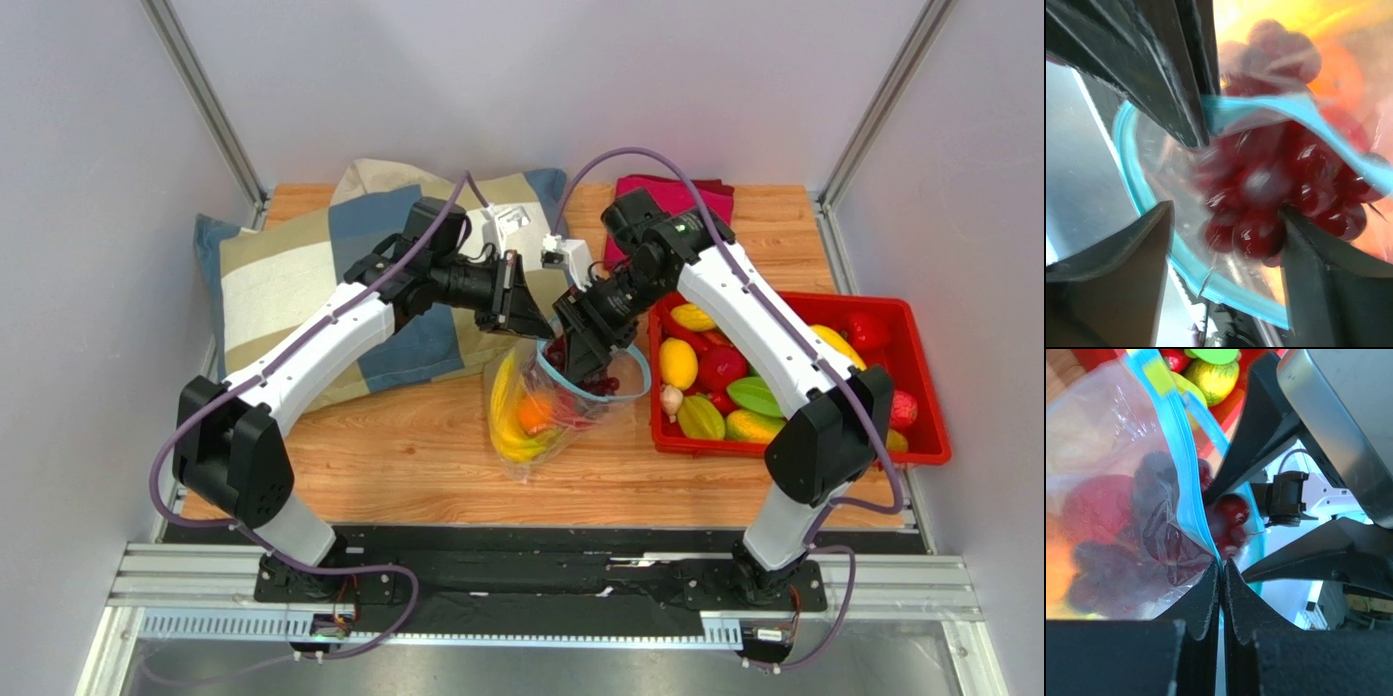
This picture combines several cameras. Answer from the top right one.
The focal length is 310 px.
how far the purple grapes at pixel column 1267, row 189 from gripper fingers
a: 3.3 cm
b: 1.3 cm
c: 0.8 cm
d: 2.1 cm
a

